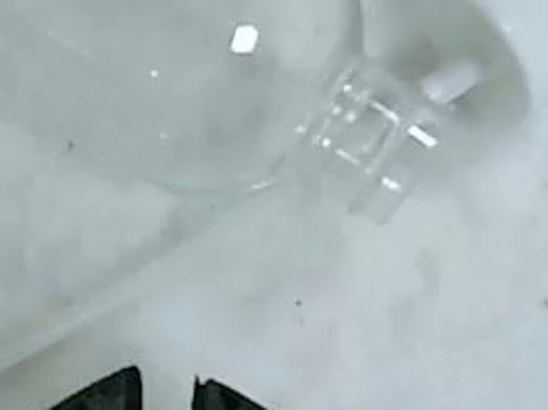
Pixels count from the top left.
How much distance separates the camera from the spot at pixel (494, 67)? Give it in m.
I'd say 0.151 m.
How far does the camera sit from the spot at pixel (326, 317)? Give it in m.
Approximately 0.148 m.
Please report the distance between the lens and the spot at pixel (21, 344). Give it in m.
Maybe 0.148 m.
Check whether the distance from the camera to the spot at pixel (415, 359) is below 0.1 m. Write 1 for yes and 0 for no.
0
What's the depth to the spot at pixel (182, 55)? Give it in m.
About 0.153 m from the camera.
